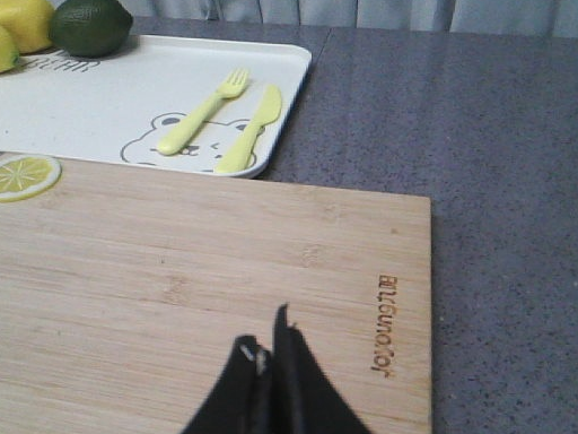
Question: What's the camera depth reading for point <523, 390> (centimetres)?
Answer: 28.5 cm

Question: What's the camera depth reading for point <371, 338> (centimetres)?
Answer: 28.8 cm

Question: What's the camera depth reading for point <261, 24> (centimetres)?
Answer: 71.1 cm

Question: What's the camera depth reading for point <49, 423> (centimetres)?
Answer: 24.8 cm

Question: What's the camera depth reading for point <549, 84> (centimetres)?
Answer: 56.6 cm

